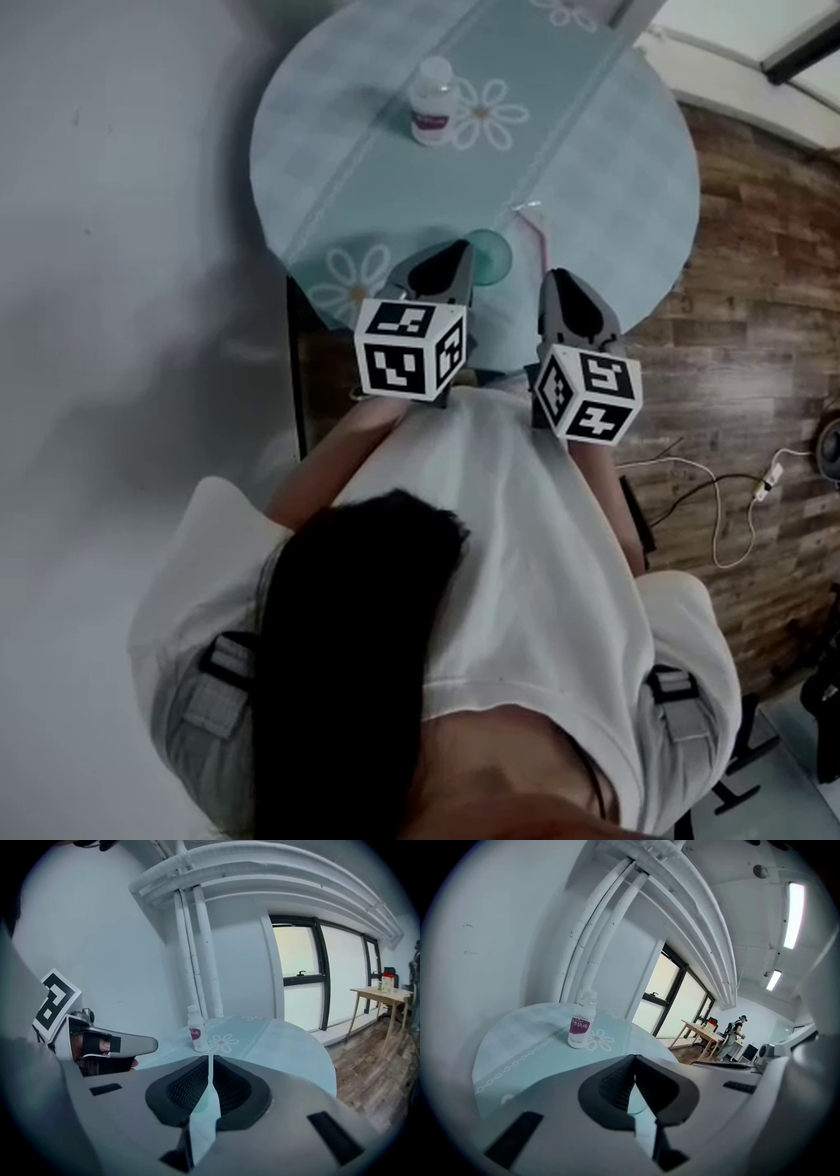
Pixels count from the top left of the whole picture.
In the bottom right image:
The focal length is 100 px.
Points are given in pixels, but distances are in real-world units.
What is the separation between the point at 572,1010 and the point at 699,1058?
1996mm

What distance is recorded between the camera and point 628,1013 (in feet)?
3.798

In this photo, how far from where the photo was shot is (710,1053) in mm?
2617

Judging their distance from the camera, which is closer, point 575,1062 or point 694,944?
point 575,1062

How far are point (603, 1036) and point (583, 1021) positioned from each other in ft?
0.588

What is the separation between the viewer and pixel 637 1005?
3.836 ft

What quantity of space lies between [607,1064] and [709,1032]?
2.182m

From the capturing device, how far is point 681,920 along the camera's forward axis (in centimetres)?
93.9

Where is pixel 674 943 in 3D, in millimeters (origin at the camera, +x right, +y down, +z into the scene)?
(619, -932, 1218)

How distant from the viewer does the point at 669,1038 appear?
7.972ft

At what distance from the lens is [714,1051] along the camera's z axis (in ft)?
9.598

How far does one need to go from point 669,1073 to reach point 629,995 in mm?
1029

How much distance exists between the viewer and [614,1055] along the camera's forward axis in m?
0.338

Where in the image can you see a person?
(737, 1030)

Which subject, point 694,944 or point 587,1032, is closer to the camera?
point 587,1032

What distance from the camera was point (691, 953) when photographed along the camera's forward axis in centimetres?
128.4

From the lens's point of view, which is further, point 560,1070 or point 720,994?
point 720,994

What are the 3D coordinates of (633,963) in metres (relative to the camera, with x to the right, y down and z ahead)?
(0.023, -0.451, 0.945)
